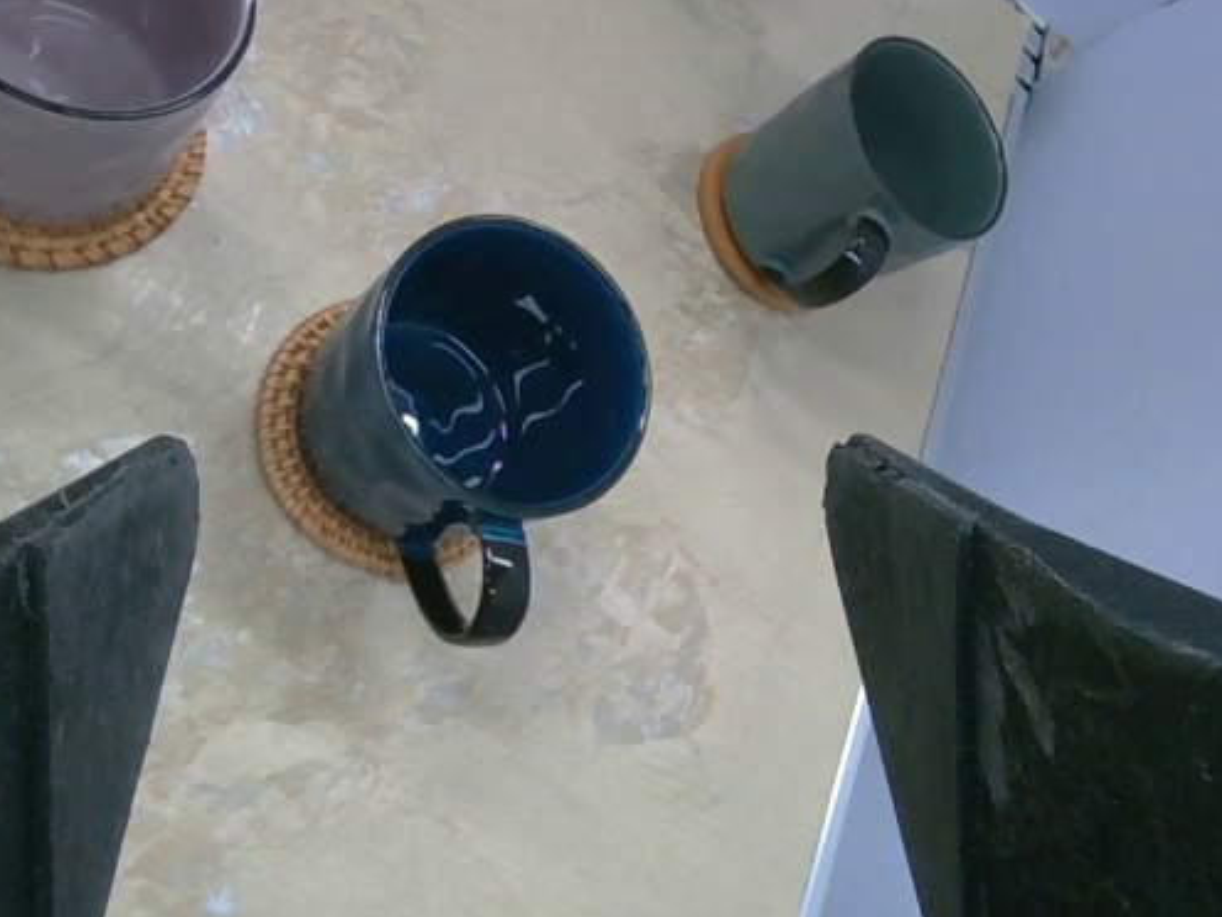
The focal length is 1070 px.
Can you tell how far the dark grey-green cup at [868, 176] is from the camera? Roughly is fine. The dark grey-green cup at [868, 176] sits 405 mm from the camera.
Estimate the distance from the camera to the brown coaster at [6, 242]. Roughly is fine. In this image, the depth of the brown coaster at [6, 242] is roughly 327 mm.
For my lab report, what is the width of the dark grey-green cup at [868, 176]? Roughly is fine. The estimated width of the dark grey-green cup at [868, 176] is 115 mm.
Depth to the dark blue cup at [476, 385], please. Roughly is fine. Looking through the camera, the dark blue cup at [476, 385] is about 381 mm away.
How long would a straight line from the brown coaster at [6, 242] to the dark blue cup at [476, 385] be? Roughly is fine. The dark blue cup at [476, 385] lies at a distance from the brown coaster at [6, 242] of about 159 mm.
